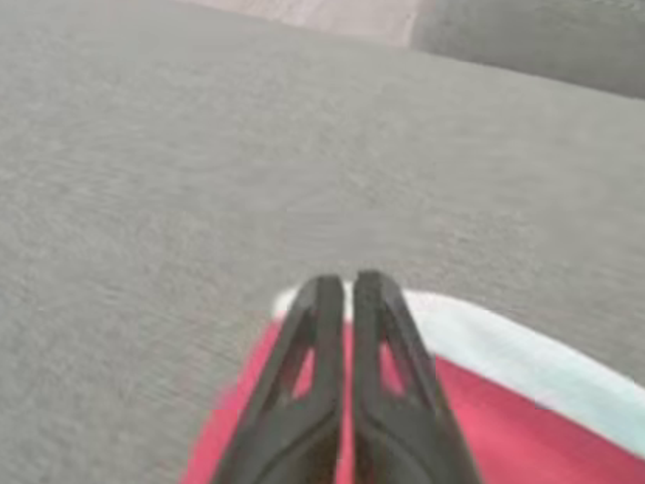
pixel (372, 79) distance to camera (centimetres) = 28.2
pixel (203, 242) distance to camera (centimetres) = 22.7
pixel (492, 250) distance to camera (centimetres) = 21.5
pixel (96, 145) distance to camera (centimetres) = 26.5
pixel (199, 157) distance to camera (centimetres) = 25.5
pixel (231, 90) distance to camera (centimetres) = 28.1
